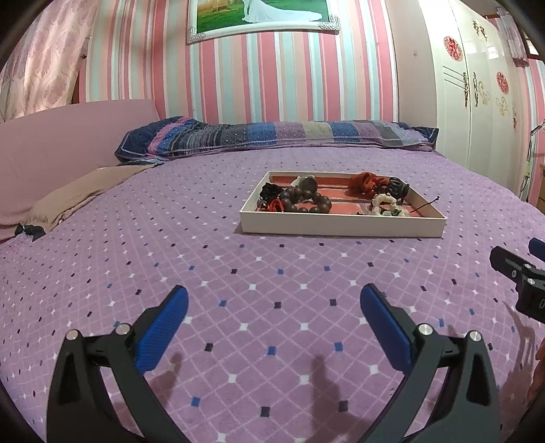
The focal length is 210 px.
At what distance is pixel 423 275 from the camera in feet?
0.64

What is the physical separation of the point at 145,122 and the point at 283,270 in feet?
6.14

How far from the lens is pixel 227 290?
209mm

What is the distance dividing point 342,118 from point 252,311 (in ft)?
6.10

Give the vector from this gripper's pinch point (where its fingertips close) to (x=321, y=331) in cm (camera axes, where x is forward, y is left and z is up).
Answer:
(2.7, -4.1, -5.6)

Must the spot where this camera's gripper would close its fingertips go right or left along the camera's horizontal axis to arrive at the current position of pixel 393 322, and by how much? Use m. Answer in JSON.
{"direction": "right", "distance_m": 0.051}

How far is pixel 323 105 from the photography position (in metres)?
1.57

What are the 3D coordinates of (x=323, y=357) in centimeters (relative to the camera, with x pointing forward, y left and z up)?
(13.5, -3.9, -10.3)

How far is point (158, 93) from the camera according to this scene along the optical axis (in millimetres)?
1523

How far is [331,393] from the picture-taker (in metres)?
0.11

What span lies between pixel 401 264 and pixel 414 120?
172.0 cm

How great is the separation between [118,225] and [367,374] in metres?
0.49

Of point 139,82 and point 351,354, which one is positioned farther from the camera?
point 139,82

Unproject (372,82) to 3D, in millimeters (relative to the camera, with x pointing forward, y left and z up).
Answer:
(1415, -898, 1267)

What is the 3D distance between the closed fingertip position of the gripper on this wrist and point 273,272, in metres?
0.10

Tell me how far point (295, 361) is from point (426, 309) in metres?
0.14

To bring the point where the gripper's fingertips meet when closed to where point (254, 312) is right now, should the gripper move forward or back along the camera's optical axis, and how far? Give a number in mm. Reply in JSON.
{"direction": "forward", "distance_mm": 52}

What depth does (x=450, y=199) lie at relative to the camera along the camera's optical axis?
397 millimetres

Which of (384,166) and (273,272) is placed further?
(384,166)

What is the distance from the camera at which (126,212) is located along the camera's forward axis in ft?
1.40

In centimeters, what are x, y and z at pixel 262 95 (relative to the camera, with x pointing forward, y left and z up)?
(155.9, 8.8, 109.9)

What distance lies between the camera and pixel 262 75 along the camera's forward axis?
147.1 cm

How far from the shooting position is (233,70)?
4.754ft

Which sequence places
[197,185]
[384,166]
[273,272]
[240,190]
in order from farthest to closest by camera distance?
[384,166] → [197,185] → [240,190] → [273,272]

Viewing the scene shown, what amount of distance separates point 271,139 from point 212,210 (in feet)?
2.77

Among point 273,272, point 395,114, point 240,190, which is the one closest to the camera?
point 273,272

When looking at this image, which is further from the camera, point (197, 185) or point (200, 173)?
point (200, 173)
